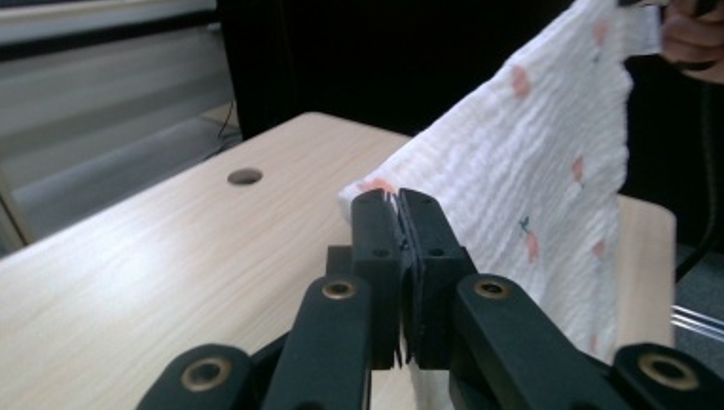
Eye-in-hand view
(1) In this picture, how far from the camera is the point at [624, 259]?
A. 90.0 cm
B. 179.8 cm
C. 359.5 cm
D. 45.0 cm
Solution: D. 45.0 cm
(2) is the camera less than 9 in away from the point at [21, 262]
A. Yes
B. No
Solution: B. No
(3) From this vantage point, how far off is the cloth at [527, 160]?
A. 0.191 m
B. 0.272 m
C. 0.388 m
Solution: A. 0.191 m
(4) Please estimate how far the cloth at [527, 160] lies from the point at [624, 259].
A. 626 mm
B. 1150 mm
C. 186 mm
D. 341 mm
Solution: D. 341 mm
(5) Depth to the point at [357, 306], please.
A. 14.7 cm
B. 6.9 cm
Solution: B. 6.9 cm
